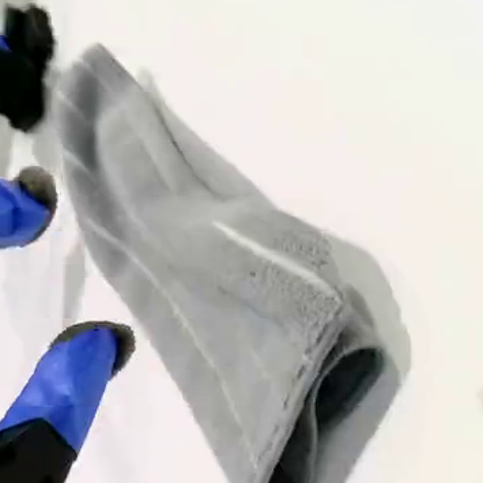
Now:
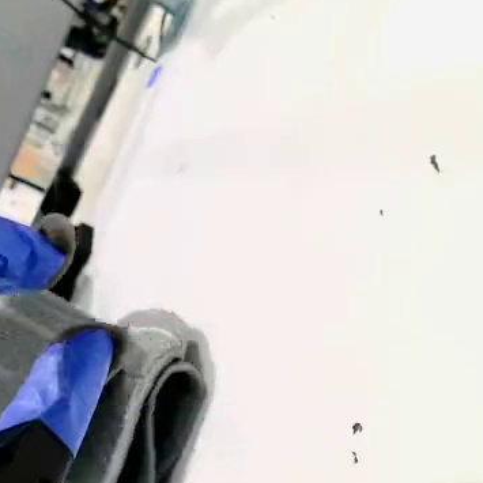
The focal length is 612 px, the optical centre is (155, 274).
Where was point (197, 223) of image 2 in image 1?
[231, 7]
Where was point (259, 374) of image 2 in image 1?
[372, 167]
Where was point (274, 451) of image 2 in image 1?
[411, 240]
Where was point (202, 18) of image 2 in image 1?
out of view
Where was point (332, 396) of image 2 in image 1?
out of view
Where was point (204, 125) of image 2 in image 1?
out of view
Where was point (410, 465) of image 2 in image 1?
out of view
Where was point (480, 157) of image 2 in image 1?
out of view
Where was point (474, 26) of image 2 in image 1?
out of view
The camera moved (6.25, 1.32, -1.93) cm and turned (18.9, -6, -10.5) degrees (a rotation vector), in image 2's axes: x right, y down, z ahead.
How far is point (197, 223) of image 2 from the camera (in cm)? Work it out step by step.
Same point in image 1: (231, 7)
Lens distortion: small
Without the rotation = (231, 7) rotated by (-18.9, 6, 10.5) degrees = (316, 243)
Parallax in x = 316 - 197 = 119 px
Pixels from centre = 316 - 155 = 161 px
Depth = (focal length * move right - pixels from centre * move ahead) / parallax = (612 * 6.25 - 161 * (-1.93)) / 119 = (3825 - (-310.73)) / 119 = 4135.73 / 119 = 34.8 cm
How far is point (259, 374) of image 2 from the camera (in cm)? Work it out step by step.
Same point in image 1: (372, 167)
Lens distortion: small
Without the rotation = (372, 167) rotated by (-18.9, 6, 10.5) degrees = (447, 420)
Parallax in x = 447 - 259 = 188 px
Pixels from centre = 447 - 155 = 292 px
Depth = (focal length * move right - pixels from centre * move ahead) / parallax = (612 * 6.25 - 292 * (-1.93)) / 188 = (3825 - (-563.56)) / 188 = 4388.56 / 188 = 23.3 cm
